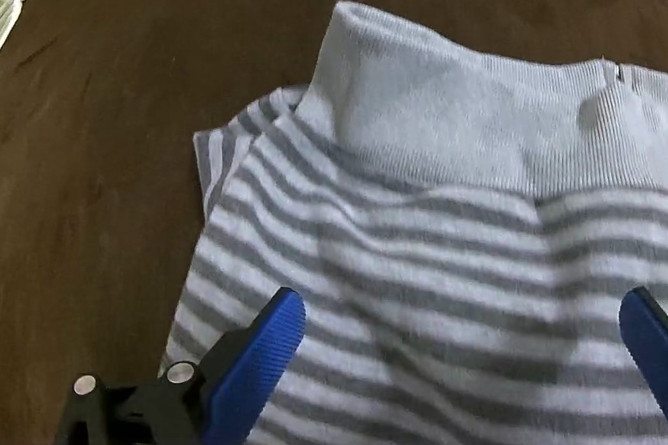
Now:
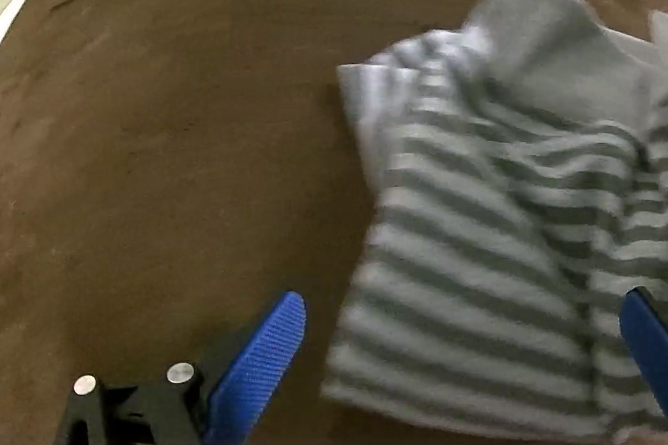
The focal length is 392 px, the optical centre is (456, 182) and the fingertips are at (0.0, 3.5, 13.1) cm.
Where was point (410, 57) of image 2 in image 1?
[256, 121]
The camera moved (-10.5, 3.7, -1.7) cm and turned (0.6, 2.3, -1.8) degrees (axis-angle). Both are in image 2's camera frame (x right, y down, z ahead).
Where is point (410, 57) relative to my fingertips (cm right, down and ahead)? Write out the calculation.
Same point in image 1: (256, 121)
Lens distortion: too large to triangulate
Depth ≈ 23.8 cm
Right of the camera ≈ -2.9 cm
Down from the camera ≈ -7.9 cm
Offset = (right, down, depth) - fingertips = (-2.9, -7.9, 23.8) - (0.0, 3.5, 13.1) = (-2.9, -11.4, 10.7) cm
Would closing now pinch that exact spot? no
